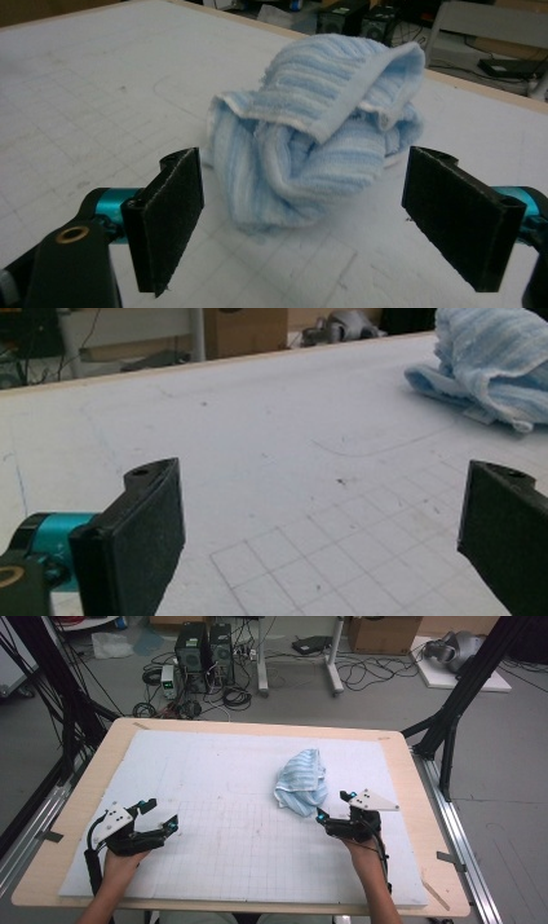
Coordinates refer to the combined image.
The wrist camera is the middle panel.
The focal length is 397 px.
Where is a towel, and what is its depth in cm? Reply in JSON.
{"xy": [516, 363], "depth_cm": 32.6}
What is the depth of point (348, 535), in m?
0.21
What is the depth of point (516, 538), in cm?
8.2
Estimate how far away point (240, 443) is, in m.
0.29
